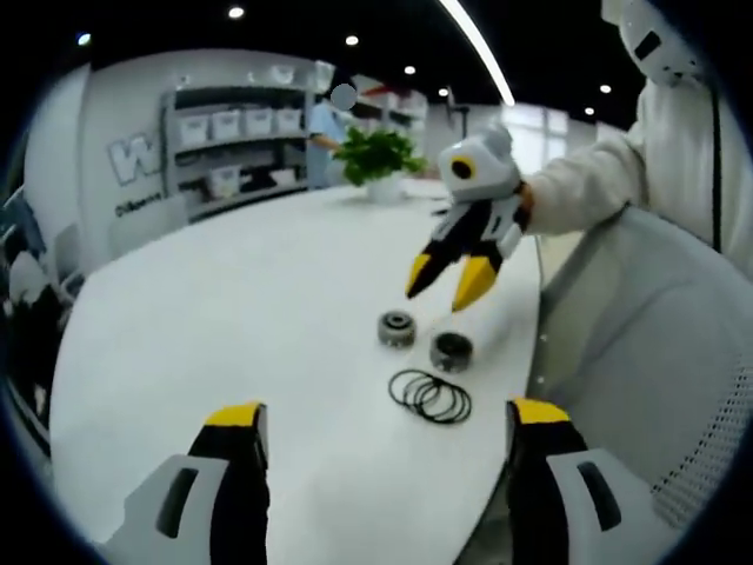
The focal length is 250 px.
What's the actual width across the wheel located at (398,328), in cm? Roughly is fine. About 4 cm
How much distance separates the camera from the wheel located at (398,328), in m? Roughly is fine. About 0.25 m
